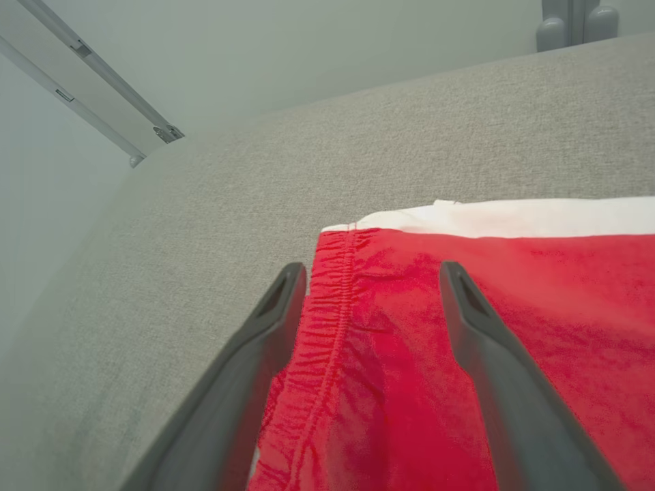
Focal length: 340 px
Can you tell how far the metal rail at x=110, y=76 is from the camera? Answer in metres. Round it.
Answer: around 0.87m
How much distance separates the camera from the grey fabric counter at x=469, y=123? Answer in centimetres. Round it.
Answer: around 23cm
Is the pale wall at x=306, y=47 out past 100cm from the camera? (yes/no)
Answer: no
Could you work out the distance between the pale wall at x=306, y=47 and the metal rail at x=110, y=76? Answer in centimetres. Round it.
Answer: around 56cm
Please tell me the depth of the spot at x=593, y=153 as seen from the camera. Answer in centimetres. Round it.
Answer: around 17cm
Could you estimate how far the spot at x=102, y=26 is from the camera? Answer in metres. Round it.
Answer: around 0.75m
